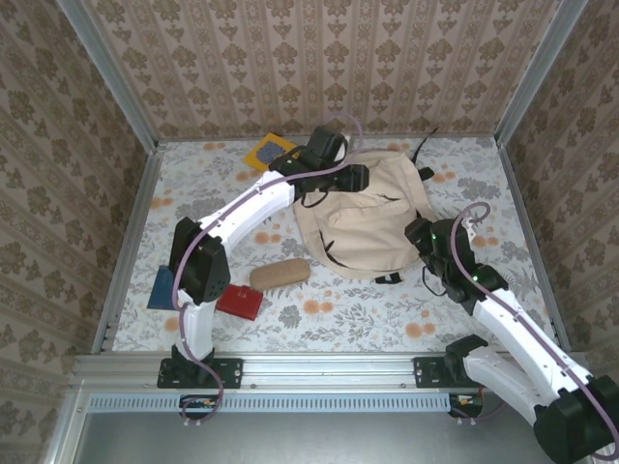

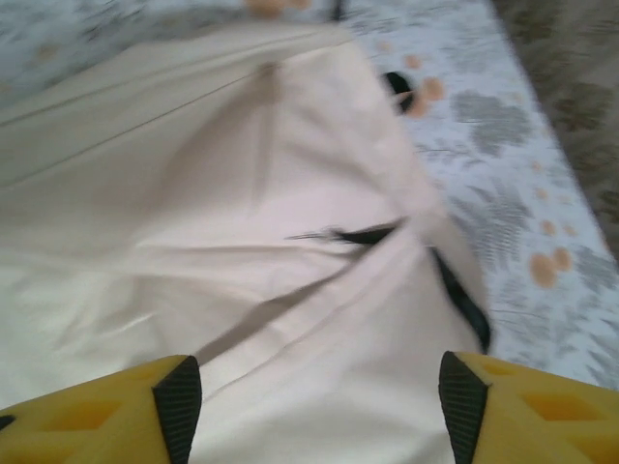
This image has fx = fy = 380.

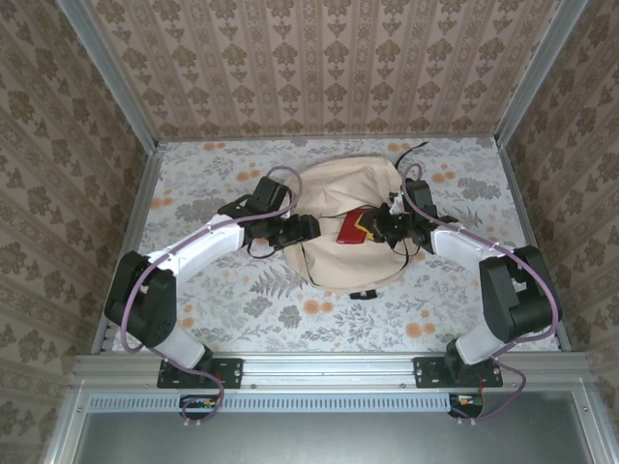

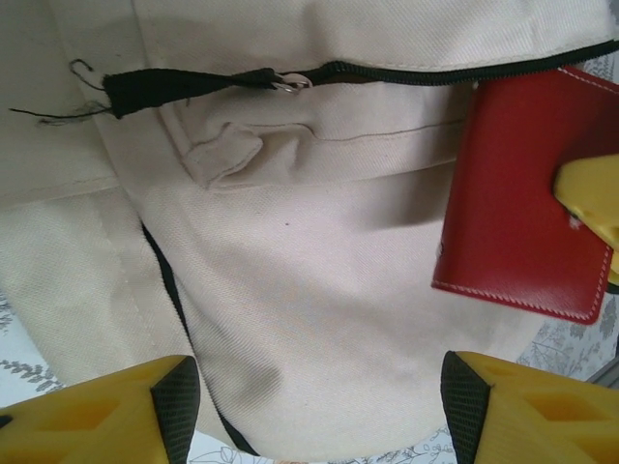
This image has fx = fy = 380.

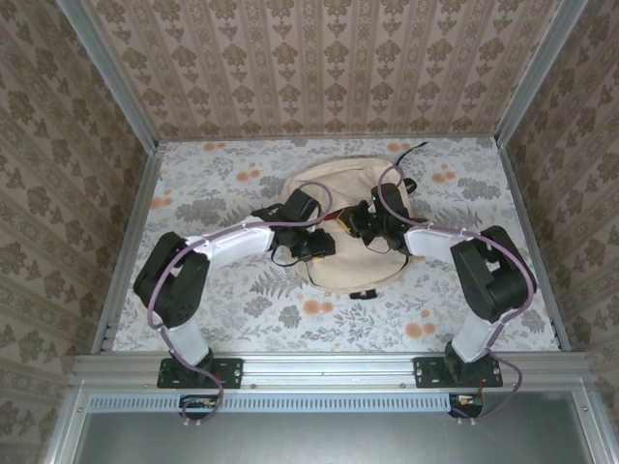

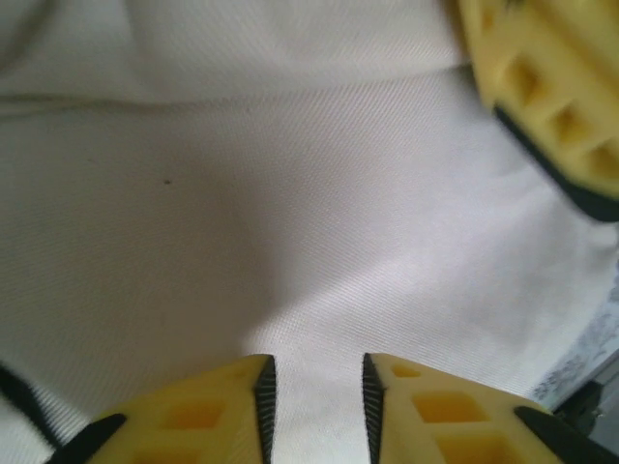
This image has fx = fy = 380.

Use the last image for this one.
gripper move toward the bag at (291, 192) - 1 cm to the left, then 4 cm up, then 2 cm forward
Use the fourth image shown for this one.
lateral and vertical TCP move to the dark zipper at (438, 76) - 4 cm to the right, then 6 cm up
